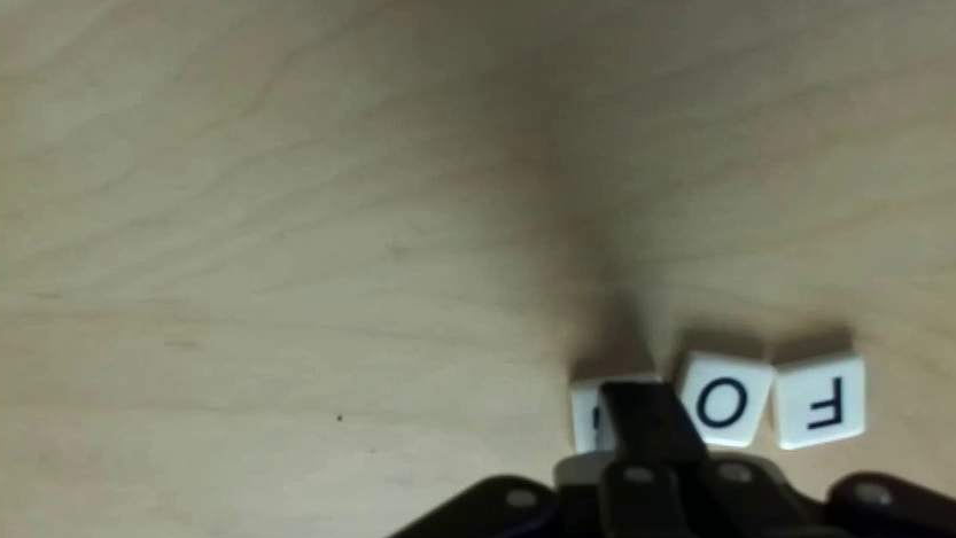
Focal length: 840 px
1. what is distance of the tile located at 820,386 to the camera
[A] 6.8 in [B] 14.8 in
[A] 6.8 in
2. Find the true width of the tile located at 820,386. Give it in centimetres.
1.9 cm
